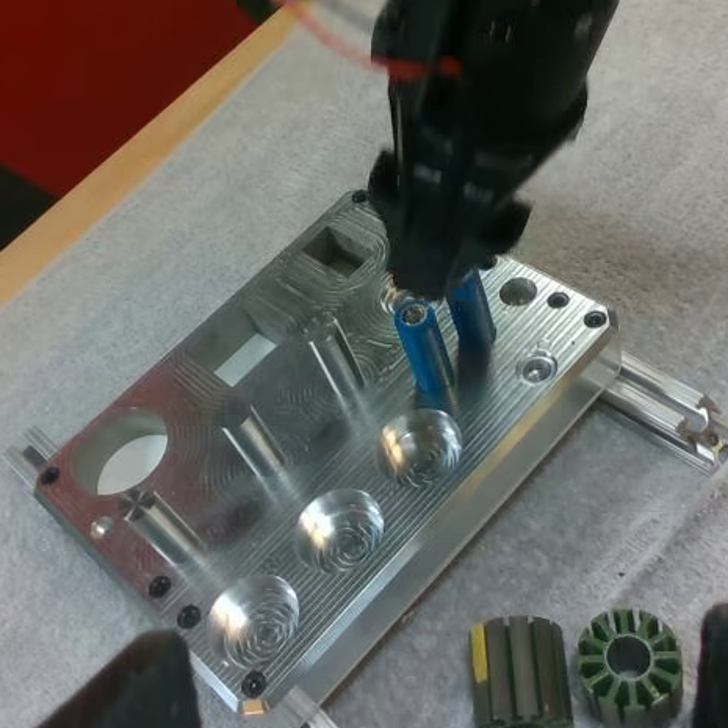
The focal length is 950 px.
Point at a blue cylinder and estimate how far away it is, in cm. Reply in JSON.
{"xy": [415, 321], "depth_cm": 40.6}
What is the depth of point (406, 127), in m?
0.300
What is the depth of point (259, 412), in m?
0.451
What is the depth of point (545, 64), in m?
0.274
